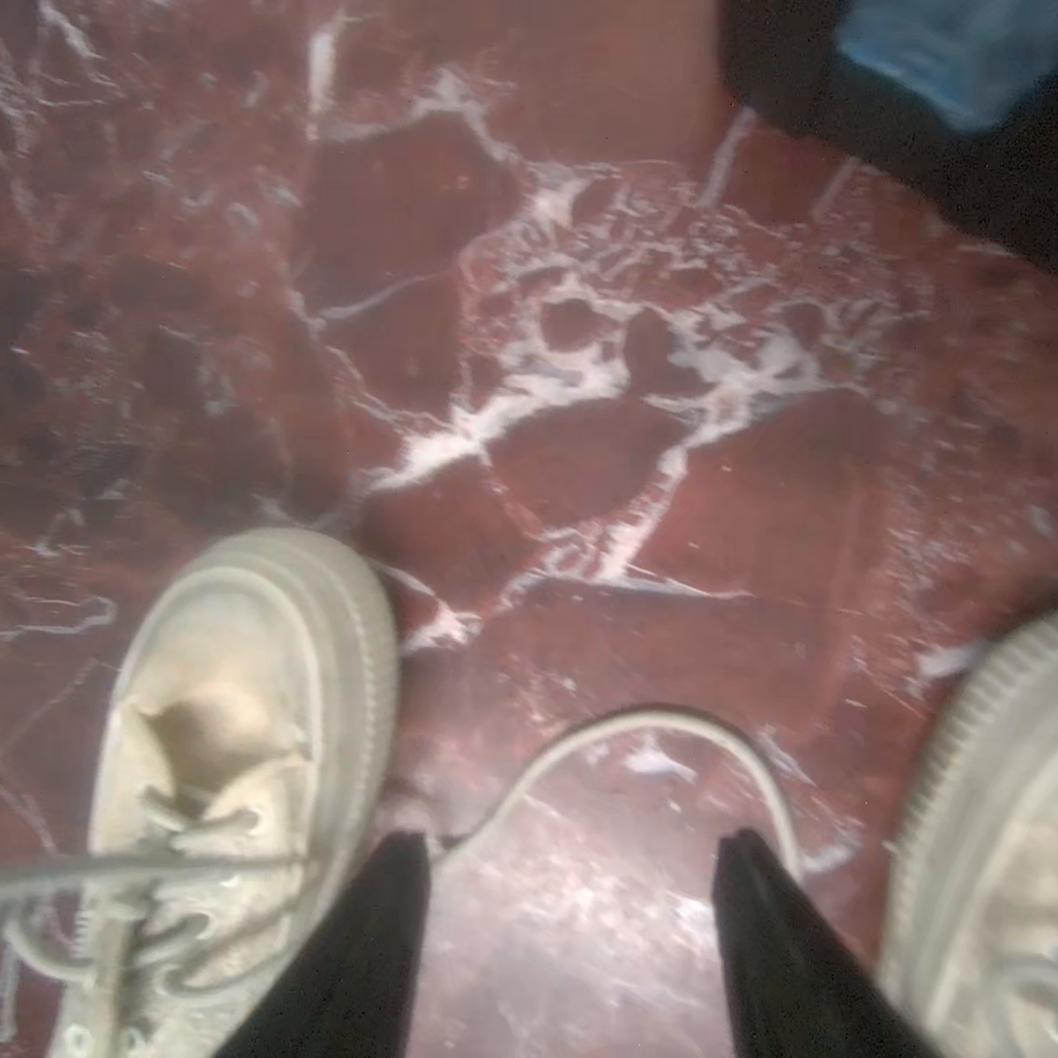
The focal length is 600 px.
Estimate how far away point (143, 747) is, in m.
0.205
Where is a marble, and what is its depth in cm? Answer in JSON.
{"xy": [397, 273], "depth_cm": 24.7}
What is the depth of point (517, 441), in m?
0.236
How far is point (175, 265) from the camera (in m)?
0.265
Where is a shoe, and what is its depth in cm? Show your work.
Pixel: (243, 751)
Opposite edges: (98, 766), (356, 853)
Size in the image = sqrt((356 - 98)^2 + (853 - 766)^2) = 272 px
Real size: about 9.5 cm
Distance from the camera = focal length * real size / size in the image = 600 * 9.5 / 272 = 21.0 cm
